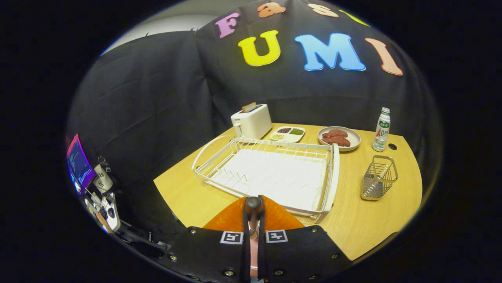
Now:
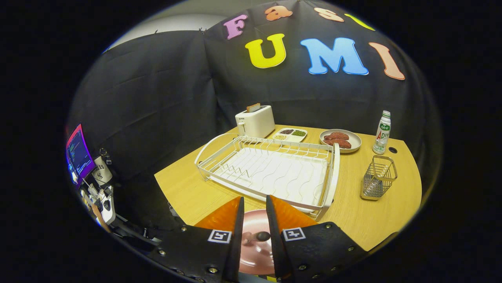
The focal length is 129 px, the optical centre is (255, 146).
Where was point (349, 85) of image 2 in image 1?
[346, 81]
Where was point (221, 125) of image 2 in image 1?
[218, 126]
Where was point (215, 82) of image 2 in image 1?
[209, 82]
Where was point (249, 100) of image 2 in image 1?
[244, 99]
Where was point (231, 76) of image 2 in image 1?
[225, 75]
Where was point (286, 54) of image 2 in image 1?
[281, 50]
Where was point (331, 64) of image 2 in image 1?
[328, 60]
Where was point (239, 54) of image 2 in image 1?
[233, 53]
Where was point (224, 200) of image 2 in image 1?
[224, 204]
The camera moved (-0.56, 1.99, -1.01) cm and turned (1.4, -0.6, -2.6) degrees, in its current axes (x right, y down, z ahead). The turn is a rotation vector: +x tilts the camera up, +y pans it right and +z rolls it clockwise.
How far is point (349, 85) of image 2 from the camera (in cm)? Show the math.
In image 1: (346, 81)
Lens distortion: too large to triangulate
Depth ~ 48.1 cm
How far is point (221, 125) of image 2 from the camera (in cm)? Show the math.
In image 1: (218, 126)
Lens distortion: small
With the camera's turn undone = (218, 126) rotated by (-1.4, 0.6, 2.6) degrees = (220, 128)
Disparity in y = 128 - 125 = 3 px, too small to triangulate
Depth ~ 118.3 cm
